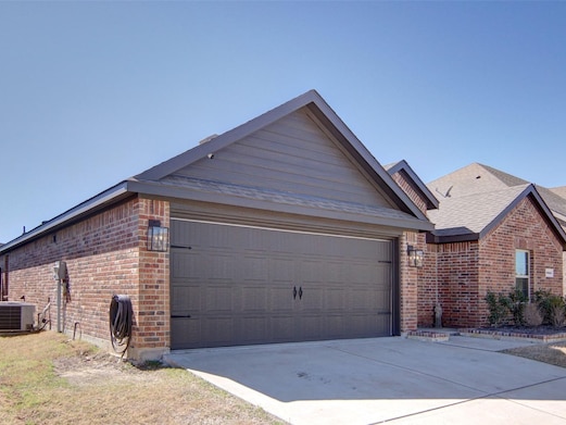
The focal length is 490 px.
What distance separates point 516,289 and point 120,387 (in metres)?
12.2

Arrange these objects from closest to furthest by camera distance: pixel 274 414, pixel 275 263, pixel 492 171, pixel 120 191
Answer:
pixel 274 414, pixel 120 191, pixel 275 263, pixel 492 171

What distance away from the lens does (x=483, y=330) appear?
12014mm

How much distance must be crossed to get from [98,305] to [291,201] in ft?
13.0

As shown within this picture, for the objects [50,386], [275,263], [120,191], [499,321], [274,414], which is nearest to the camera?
[274,414]

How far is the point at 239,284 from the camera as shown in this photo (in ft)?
28.4

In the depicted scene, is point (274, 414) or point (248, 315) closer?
point (274, 414)

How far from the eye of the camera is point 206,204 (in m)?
8.21

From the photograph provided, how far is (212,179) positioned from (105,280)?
99.7 inches

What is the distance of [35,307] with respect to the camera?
1296 centimetres

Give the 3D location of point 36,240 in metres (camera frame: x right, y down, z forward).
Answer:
(-7.01, 0.80, 13.99)

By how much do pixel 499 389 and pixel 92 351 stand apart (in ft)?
20.9

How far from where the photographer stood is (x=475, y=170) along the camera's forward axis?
2836 centimetres

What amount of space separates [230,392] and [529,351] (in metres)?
6.74

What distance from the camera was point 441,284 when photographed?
47.1 feet

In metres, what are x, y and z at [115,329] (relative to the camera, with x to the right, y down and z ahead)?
(-2.53, 1.78, 7.44)

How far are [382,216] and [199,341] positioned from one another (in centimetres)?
470

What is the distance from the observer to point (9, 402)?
539 cm

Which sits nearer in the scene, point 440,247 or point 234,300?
point 234,300

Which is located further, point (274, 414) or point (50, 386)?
point (50, 386)

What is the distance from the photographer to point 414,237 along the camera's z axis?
1152 cm

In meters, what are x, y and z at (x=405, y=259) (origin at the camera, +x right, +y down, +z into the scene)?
(2.81, 1.07, 11.15)

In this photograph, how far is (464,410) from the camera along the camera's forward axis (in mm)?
5538
